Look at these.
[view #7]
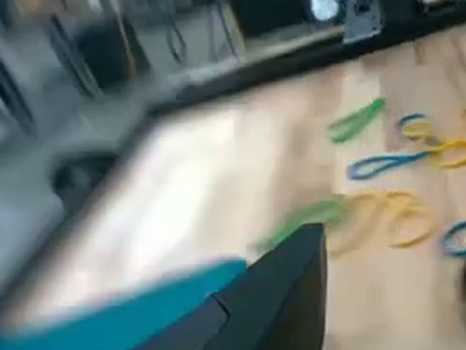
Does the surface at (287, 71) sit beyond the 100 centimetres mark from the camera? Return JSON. {"estimate": false}
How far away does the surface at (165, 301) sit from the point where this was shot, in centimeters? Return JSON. {"estimate_cm": 31.8}
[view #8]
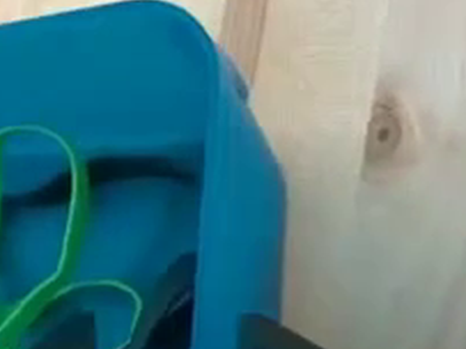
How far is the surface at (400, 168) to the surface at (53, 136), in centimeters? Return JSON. {"estimate_cm": 9.0}
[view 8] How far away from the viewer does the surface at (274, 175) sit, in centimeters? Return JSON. {"estimate_cm": 17.7}
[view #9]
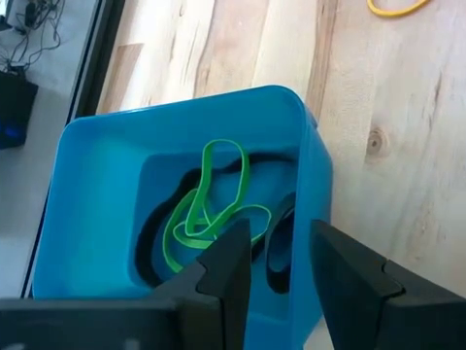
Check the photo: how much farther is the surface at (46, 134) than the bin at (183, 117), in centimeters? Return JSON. {"estimate_cm": 188.4}
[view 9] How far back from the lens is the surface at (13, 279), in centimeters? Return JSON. {"estimate_cm": 200.1}
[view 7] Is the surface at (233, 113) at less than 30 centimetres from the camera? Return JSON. {"estimate": false}
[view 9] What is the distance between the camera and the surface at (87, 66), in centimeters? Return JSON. {"estimate_cm": 32.3}
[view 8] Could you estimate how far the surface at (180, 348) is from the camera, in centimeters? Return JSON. {"estimate_cm": 18.8}
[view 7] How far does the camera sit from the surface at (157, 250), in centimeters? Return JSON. {"estimate_cm": 38.1}
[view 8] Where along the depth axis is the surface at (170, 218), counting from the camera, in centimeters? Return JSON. {"estimate_cm": 19.9}
